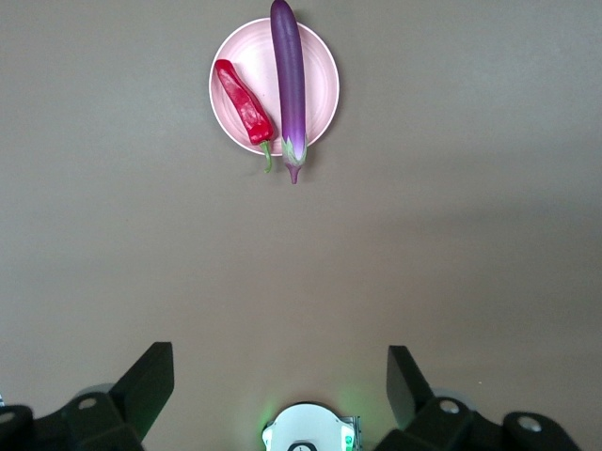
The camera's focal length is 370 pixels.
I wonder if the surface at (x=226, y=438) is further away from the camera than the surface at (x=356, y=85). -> Yes
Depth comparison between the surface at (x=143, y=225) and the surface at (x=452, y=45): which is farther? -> surface at (x=143, y=225)
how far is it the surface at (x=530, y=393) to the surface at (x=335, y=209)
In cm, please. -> 52.7
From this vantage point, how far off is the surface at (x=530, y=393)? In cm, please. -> 69.9
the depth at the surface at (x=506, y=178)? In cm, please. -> 59.2
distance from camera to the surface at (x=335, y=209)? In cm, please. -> 62.2
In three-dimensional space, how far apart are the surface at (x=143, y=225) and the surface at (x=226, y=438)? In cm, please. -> 48.2
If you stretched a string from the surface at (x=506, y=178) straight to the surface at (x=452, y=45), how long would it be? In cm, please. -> 22.7
